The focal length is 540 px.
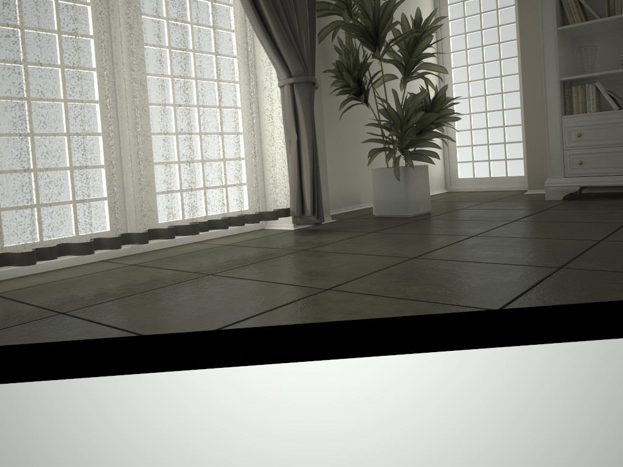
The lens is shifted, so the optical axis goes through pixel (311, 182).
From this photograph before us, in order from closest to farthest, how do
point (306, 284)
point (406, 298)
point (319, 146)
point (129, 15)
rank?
point (406, 298), point (306, 284), point (129, 15), point (319, 146)

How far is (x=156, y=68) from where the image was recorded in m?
2.68

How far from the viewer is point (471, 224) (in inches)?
125

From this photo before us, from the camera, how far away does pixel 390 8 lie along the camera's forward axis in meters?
3.57

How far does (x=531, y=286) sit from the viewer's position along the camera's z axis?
167cm

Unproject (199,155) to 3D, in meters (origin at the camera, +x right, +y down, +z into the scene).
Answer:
(-0.61, -0.14, 2.90)

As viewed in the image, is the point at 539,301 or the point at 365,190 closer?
the point at 539,301

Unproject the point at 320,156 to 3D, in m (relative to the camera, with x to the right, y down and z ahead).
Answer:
(0.07, -0.18, 3.79)

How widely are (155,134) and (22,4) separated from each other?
31.5 inches

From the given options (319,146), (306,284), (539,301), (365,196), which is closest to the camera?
(539,301)

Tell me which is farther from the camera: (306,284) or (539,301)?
(306,284)

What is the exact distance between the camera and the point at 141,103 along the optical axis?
2697 millimetres

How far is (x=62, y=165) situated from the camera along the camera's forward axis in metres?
2.37

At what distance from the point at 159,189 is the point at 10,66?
0.87m

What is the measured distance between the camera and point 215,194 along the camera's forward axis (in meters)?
2.97

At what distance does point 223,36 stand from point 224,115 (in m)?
0.45

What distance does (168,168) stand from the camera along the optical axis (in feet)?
8.85

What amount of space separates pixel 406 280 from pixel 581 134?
289 cm

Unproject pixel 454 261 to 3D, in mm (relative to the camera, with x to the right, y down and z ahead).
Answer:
(570, 312, 2137)

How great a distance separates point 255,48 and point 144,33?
76 cm

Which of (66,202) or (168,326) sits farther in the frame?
(66,202)

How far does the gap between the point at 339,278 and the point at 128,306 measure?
0.74 metres

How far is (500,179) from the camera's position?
218 inches
